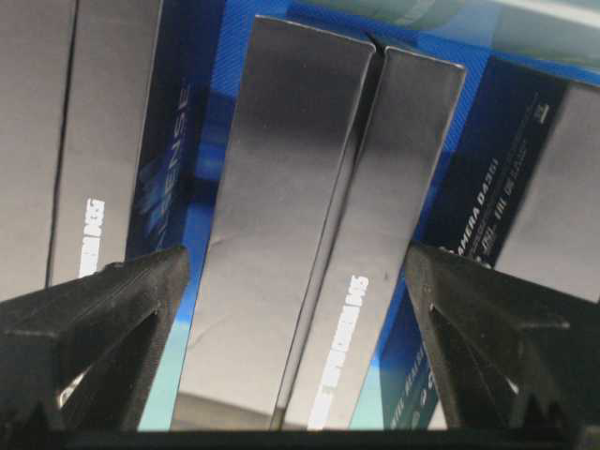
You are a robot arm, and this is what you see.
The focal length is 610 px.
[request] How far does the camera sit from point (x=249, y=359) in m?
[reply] 0.180 meters or so.
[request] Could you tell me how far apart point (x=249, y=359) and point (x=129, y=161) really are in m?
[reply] Approximately 0.067 meters.
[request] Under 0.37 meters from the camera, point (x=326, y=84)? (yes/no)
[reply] yes
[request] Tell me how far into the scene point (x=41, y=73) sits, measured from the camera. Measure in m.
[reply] Point (x=41, y=73) sits about 0.158 meters away.
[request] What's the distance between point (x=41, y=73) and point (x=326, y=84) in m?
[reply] Estimated: 0.074 meters.
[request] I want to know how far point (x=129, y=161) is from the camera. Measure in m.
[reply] Approximately 0.165 meters.
